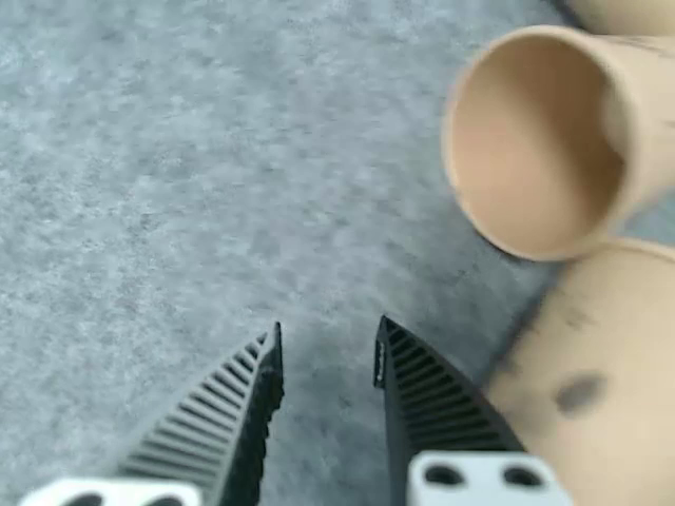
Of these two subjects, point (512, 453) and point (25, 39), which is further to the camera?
point (25, 39)

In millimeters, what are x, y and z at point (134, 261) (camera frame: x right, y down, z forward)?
(-74, 6, 186)

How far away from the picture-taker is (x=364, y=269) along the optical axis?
0.181 meters

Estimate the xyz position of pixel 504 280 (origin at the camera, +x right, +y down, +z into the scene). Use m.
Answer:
(0.067, 0.013, 0.179)

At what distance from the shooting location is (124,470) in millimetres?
79

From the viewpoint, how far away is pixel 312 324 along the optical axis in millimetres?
177

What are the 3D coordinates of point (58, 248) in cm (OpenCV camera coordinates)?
(-10.6, 0.1, 19.0)

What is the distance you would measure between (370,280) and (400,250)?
1.6cm

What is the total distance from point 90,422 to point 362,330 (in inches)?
4.02

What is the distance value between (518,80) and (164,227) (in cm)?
14.2

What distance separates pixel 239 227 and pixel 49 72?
4.35 inches

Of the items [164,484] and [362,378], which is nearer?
[164,484]

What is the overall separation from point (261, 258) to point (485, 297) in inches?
3.36

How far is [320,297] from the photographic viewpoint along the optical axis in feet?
0.587

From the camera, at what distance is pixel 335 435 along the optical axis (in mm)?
169

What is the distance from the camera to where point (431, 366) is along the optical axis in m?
0.109

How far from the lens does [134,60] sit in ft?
0.675

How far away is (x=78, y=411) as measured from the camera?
0.172 metres

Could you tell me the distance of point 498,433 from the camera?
0.087 metres

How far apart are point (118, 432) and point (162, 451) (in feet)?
0.331
